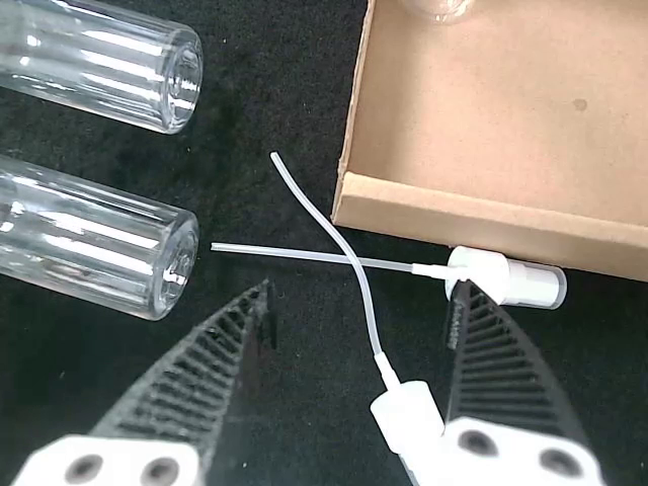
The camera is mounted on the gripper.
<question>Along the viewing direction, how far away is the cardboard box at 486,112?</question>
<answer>Around 20.6 cm.</answer>
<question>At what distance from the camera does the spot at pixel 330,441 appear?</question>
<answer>Maybe 18.0 cm.</answer>
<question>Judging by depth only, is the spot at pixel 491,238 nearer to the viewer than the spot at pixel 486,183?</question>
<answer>yes</answer>
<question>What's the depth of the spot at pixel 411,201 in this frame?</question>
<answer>14.5 cm or so.</answer>
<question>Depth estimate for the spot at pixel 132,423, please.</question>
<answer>8.1 cm.</answer>
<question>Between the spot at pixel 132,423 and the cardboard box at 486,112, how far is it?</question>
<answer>It comes to 18.7 cm.</answer>
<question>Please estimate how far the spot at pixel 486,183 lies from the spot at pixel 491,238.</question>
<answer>Around 4.4 cm, point to point.</answer>
